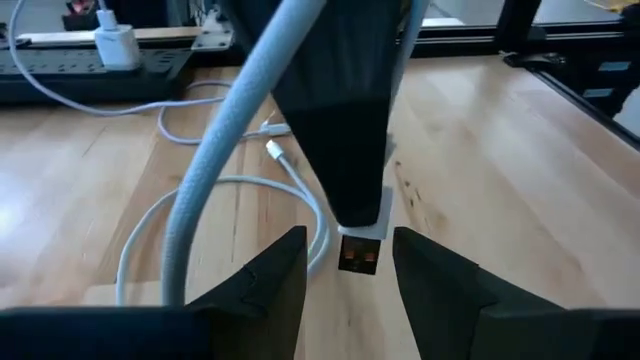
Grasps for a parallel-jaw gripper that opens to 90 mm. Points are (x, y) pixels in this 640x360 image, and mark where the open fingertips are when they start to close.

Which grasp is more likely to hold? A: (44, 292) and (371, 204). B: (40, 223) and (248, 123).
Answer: A

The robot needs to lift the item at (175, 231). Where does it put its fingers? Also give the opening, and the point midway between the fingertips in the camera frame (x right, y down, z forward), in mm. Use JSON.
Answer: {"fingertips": [[167, 193], [298, 290]], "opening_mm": 40, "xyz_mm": [-20, 11, 66]}

